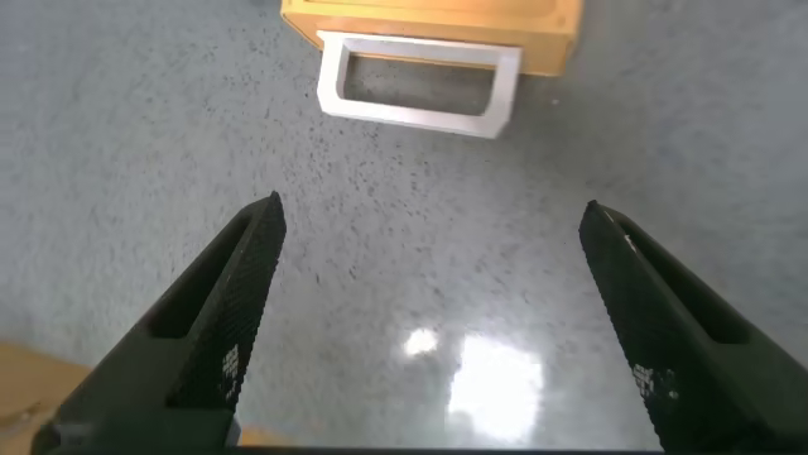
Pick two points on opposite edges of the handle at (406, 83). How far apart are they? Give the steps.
Physical size ~ 14.3 cm
Edge pixels: (319, 75), (513, 93)
Size in pixels = sqrt((513 - 319)**2 + (93 - 75)**2) = 195 px
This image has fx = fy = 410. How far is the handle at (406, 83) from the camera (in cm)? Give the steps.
Distance from the camera = focal length * physical size / size in pixels = 410 * 14.3 / 195 = 30.1 cm
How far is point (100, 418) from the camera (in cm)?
6.0
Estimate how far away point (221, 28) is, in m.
0.380
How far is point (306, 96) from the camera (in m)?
0.359
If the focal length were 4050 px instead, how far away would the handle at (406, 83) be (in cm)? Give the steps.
Distance from the camera = focal length * physical size / size in pixels = 4050 * 14.3 / 195 = 297.0 cm
